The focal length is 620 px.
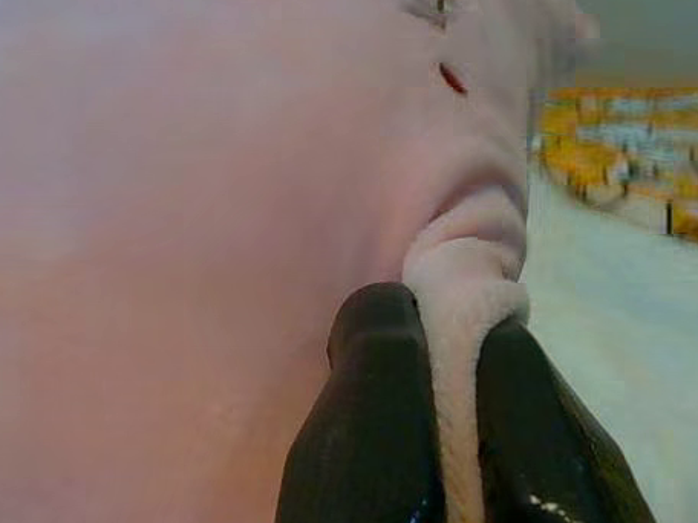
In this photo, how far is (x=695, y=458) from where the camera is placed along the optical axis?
39.4cm

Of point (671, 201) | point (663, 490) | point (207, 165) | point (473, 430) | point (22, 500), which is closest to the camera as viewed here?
point (473, 430)

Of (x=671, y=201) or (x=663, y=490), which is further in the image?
(x=671, y=201)

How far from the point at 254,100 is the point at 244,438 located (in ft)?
0.197

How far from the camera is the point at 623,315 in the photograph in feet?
1.785

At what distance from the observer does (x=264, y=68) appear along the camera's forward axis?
0.385 feet

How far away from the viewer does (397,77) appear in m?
0.124

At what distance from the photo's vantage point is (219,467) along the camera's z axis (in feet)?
0.284

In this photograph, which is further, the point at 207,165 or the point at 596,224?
the point at 596,224

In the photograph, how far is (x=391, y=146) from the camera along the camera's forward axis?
115 millimetres

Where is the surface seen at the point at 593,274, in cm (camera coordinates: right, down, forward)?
(24.8, 1.4, 61.9)

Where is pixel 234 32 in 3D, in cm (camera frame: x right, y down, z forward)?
(-2.2, -4.4, 12.1)

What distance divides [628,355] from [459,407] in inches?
18.95

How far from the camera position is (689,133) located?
1037 mm

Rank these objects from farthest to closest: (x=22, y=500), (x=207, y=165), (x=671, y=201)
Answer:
(x=671, y=201)
(x=207, y=165)
(x=22, y=500)

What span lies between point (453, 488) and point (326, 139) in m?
0.069

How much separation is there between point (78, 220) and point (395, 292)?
0.175ft

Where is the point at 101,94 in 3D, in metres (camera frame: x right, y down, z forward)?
(-0.044, -0.030, 0.113)

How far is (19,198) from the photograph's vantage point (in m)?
0.104

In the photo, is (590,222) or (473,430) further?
(590,222)

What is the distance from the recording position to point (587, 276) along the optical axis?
0.617 metres

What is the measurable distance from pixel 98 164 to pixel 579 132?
1082 millimetres

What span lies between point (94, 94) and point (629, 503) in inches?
4.13
